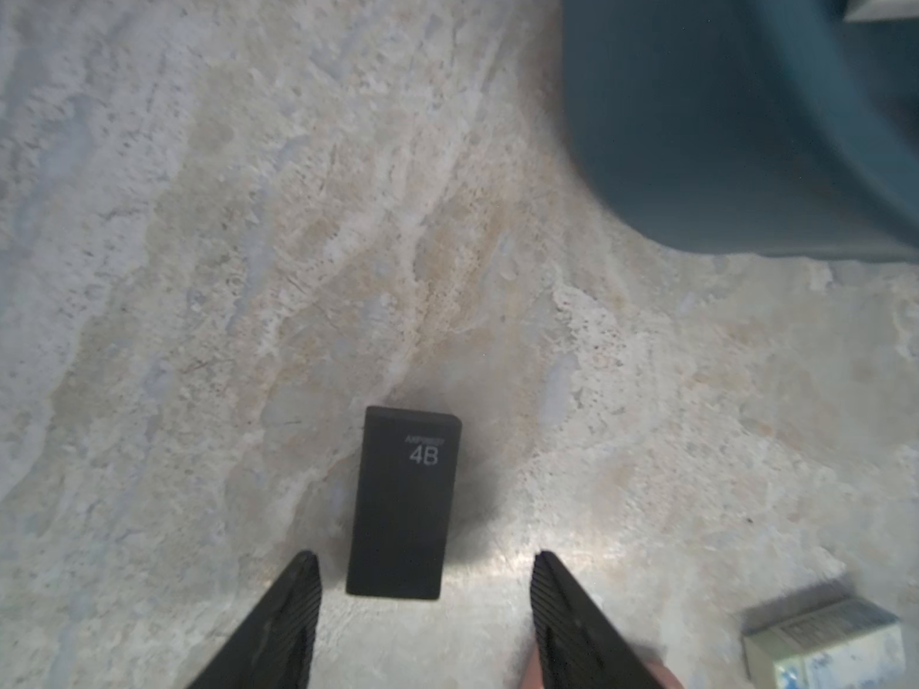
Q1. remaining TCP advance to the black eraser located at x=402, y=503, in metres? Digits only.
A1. 0.009

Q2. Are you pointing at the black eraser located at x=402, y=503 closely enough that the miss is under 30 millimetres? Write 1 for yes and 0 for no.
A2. 1

